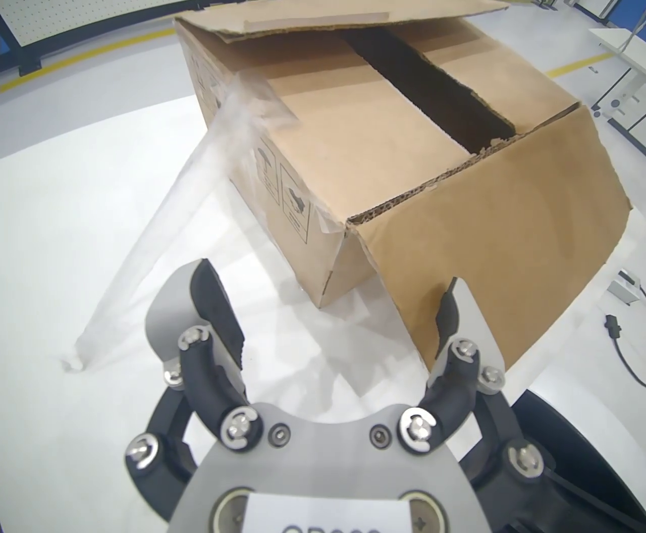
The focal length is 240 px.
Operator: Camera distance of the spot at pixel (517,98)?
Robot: That's 0.201 m.
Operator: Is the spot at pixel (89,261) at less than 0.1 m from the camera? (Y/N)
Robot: N
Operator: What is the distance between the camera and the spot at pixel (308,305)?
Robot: Close to 0.265 m.
